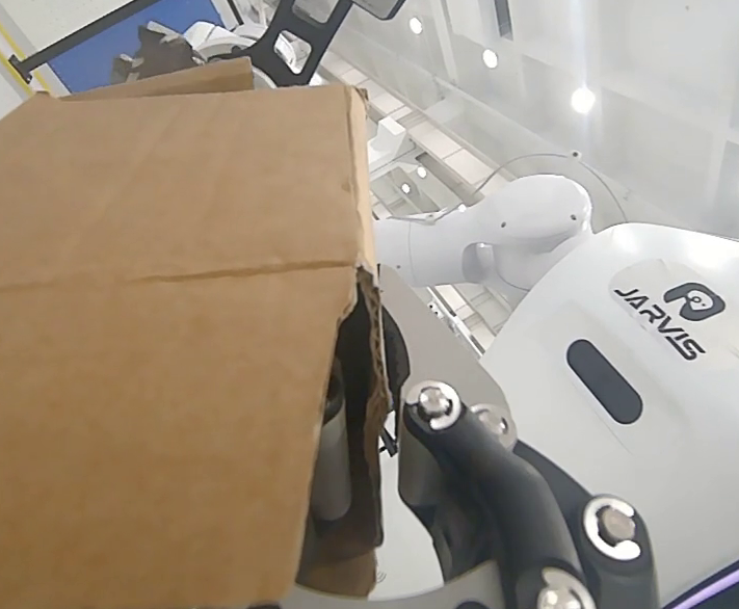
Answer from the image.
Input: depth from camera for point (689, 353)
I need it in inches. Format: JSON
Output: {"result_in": 11.8}
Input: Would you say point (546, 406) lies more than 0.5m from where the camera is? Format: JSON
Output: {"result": false}
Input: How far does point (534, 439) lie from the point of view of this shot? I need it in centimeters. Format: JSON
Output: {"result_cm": 35.8}
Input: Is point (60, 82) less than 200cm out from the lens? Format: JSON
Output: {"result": false}
